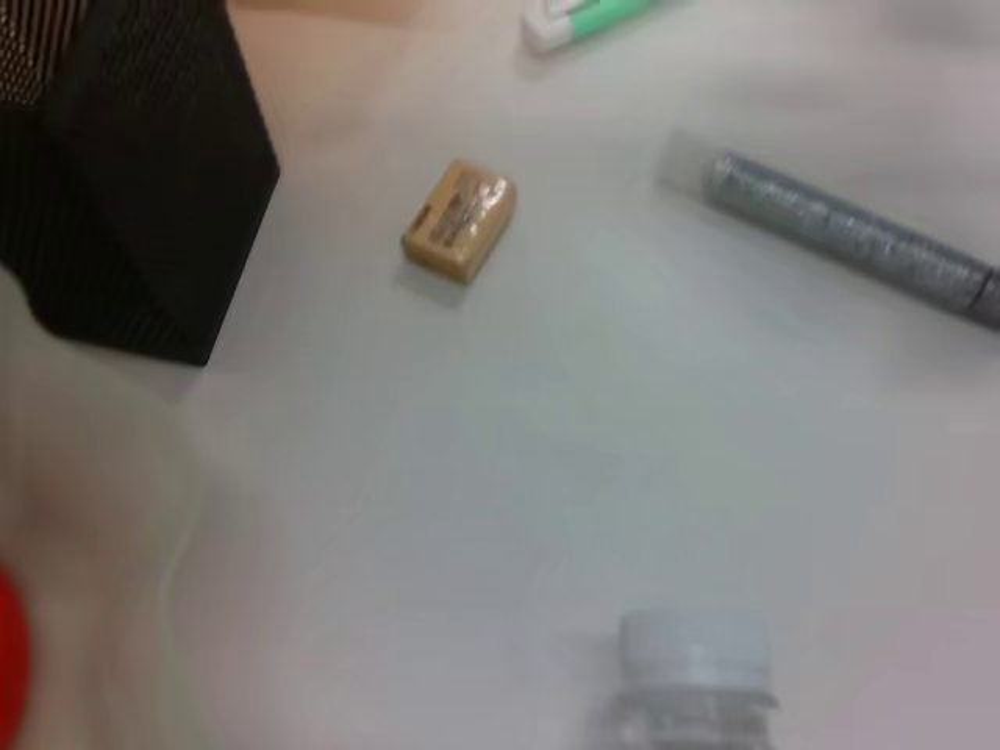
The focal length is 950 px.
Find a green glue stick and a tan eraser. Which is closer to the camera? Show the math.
Green glue stick: at (553, 24), depth ≈ 31.1 cm
Tan eraser: at (463, 217), depth ≈ 28.0 cm
Comparison: 28.0 < 31.1
Answer: tan eraser
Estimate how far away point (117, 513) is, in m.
0.255
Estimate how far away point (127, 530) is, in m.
0.254
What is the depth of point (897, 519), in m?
0.254
